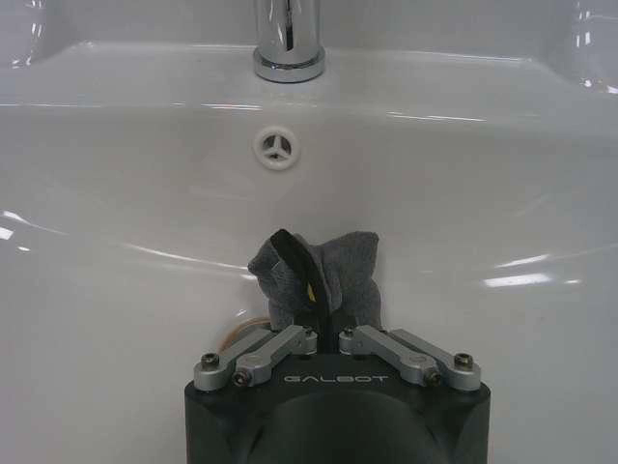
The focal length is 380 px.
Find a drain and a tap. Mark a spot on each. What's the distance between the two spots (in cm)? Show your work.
Drain: pixel (275, 144), depth ≈ 24.0 cm
Tap: pixel (288, 55), depth ≈ 25.0 cm
Offset in the image plane ≈ 6.2 cm
Depth offset = 25.0 - 24.0 = 1.0 cm
Straight-line distance = √(offset in the image plane² + depth offset²) = √(6.2² + 1.0²) = 6.3 cm
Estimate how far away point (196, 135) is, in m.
0.244
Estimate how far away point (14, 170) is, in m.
0.256
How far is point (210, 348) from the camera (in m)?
0.252
